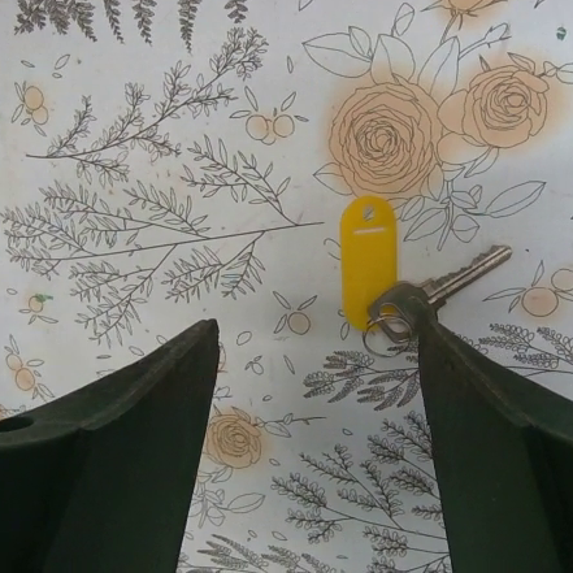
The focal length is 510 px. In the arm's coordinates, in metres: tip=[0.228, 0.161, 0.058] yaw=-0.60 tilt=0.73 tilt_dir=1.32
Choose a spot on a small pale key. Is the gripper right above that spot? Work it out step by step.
Small pale key: at (415, 300)
Spot straight below the gripper: (355, 294)
Error right in the picture ~ 0.024 m
Error up in the picture ~ -0.001 m
Picture right, in the arm's axes = (cos(yaw), sin(yaw)) = (cos(-0.60), sin(-0.60)) = (0.825, -0.565)
Picture up, in the arm's axes = (-sin(yaw), cos(yaw)) = (0.565, 0.825)
Move = error right * picture right + error up * picture up = 0.024 * (0.825, -0.565) + (-0.001) * (0.565, 0.825) = (0.019, -0.014) m
Target = tip + move = (0.228, 0.161) + (0.019, -0.014) = (0.247, 0.147) m
Distance to move = sqrt(0.019**2 + (-0.014)**2) = 0.024 m
Lined up (within 0.02 m)? 0.024 >= 0.02, so no
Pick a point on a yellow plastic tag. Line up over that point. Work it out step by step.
Yellow plastic tag: at (368, 221)
Spot straight below the gripper: (355, 294)
Error right in the picture ~ 0.005 m
Error up in the picture ~ 0.028 m
Picture right, in the arm's axes = (cos(yaw), sin(yaw)) = (cos(-0.60), sin(-0.60)) = (0.825, -0.565)
Picture up, in the arm's axes = (-sin(yaw), cos(yaw)) = (0.565, 0.825)
Move = error right * picture right + error up * picture up = 0.005 * (0.825, -0.565) + 0.028 * (0.565, 0.825) = (0.020, 0.020) m
Target = tip + move = (0.228, 0.161) + (0.020, 0.020) = (0.248, 0.181) m
Distance to move = sqrt(0.020**2 + 0.020**2) = 0.028 m
Lined up before the move (within 0.02 m)? 0.028 >= 0.02, so no
